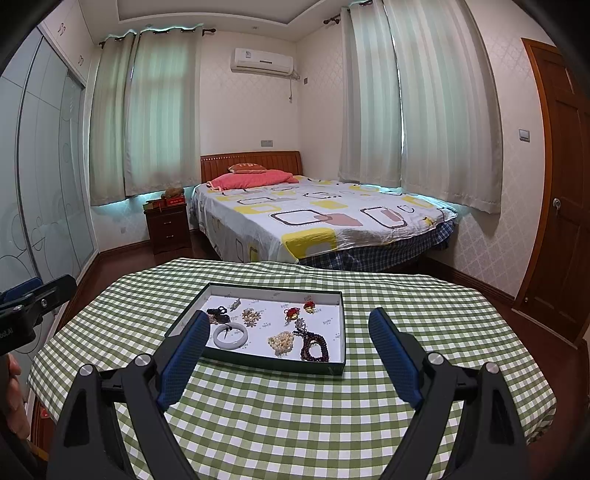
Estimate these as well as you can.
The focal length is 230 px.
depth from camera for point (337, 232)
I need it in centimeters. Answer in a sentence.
Point (337, 232) lies at roughly 83 cm from the camera.
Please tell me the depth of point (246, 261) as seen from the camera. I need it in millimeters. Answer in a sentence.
Measured from the camera, point (246, 261) is 1049 mm away.
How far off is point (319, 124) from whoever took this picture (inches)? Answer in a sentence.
The camera is separated from point (319, 124) by 98 in.
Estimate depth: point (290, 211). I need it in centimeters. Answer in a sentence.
Seen from the camera, point (290, 211) lies at a depth of 108 cm.
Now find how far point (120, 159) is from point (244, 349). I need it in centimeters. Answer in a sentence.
The distance from point (244, 349) to point (120, 159) is 249 cm.
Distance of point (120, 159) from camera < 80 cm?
no
